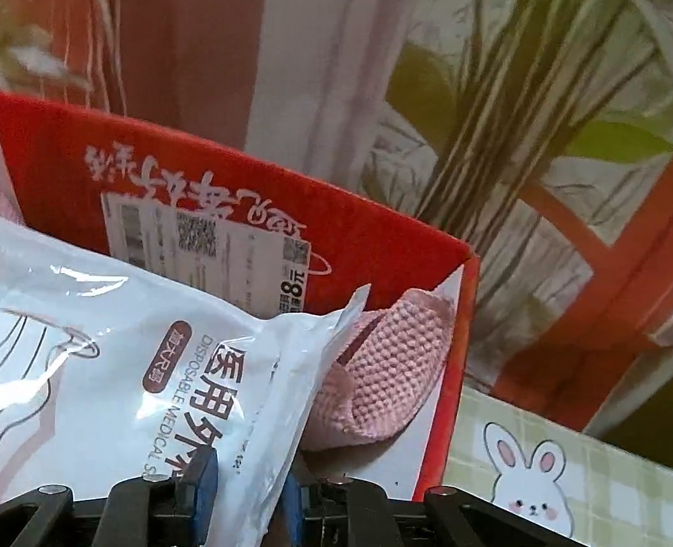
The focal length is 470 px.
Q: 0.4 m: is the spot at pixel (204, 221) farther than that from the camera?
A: No.
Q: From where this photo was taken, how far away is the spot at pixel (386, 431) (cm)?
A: The spot at pixel (386, 431) sits about 15.6 cm away.
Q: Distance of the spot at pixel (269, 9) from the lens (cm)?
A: 28.9 cm.
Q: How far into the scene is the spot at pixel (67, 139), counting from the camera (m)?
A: 0.241 m or so.
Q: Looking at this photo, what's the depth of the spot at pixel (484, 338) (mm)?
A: Looks like 415 mm.
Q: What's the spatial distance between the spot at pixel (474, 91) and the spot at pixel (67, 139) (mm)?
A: Roughly 256 mm in a straight line.
